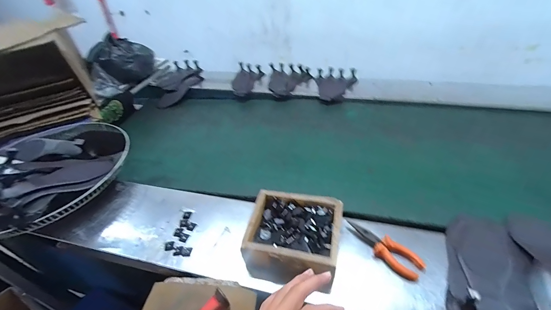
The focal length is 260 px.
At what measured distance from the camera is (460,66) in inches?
85.20

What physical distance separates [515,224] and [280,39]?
199.9 centimetres

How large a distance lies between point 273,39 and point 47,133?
1693 mm

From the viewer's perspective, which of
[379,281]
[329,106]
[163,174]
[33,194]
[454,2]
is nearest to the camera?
[379,281]

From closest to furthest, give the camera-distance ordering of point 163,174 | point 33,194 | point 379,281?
point 379,281
point 33,194
point 163,174

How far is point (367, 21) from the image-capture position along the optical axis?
216.0 cm

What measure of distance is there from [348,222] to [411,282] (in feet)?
0.509

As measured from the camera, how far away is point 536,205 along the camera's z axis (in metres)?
0.619

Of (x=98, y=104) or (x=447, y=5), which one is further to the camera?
(x=447, y=5)

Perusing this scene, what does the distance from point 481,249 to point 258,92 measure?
36.51 inches

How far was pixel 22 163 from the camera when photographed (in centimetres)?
65.9

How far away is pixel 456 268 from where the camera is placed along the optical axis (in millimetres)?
483

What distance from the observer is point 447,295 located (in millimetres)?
458

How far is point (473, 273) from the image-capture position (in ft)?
1.540

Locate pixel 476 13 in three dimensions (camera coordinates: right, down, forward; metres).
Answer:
(1.561, -1.099, 2.009)

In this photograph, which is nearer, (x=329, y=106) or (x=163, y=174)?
(x=163, y=174)

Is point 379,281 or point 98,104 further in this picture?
point 98,104

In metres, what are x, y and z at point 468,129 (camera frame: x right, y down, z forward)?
(0.705, -0.092, 0.947)

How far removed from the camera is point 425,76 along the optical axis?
2269mm

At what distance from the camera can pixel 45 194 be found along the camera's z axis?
0.601 meters

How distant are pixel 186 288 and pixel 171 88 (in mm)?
1045

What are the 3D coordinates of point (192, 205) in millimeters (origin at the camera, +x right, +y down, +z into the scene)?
(-212, 128, 659)

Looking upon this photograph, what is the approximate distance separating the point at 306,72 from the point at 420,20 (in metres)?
1.535
